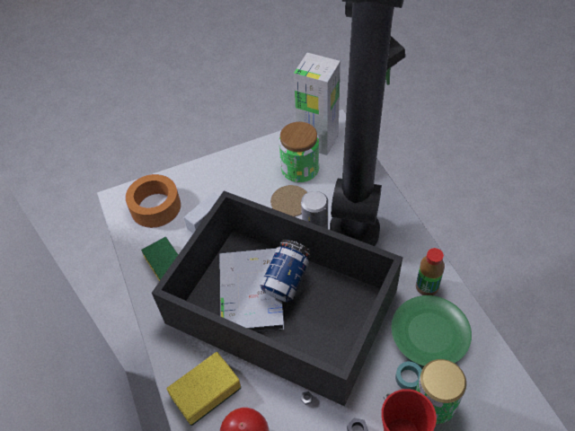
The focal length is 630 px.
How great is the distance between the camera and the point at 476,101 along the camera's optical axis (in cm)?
279.8

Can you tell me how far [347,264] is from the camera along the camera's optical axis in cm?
122.9

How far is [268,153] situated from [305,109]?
0.513ft

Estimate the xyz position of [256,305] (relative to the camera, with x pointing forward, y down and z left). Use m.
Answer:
(1.206, 0.174, 0.060)

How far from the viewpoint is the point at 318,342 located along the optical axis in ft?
3.862

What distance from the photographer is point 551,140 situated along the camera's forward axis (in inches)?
103.90

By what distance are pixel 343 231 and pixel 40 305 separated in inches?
24.28

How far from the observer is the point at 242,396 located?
112.5 centimetres

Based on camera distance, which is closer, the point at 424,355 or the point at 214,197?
the point at 424,355

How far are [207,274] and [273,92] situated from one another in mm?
1760

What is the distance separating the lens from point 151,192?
1409mm

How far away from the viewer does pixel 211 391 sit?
1093 mm

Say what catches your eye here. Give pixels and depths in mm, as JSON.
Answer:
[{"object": "sponge", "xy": [204, 388], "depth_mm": 1097}, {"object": "book", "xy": [248, 292], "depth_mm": 1225}]

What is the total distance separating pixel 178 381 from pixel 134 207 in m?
0.407

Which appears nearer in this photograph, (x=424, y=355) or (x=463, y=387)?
(x=463, y=387)

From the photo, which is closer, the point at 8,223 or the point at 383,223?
the point at 8,223

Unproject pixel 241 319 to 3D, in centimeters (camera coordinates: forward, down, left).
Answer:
(119.0, 19.7, 8.8)

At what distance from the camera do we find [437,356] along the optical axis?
1142 millimetres
